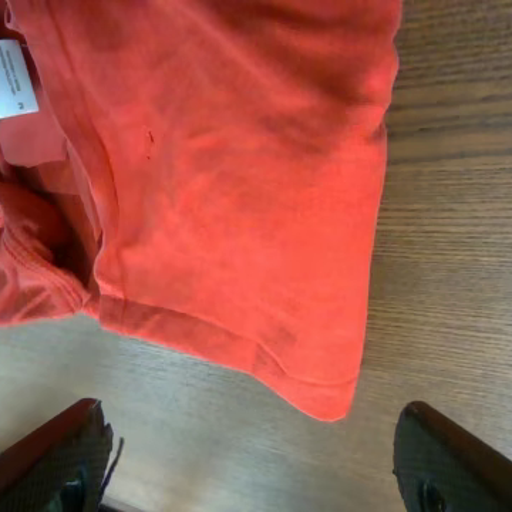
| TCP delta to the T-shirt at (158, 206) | Left 0.042 m / up 0.005 m / forward 0.125 m |
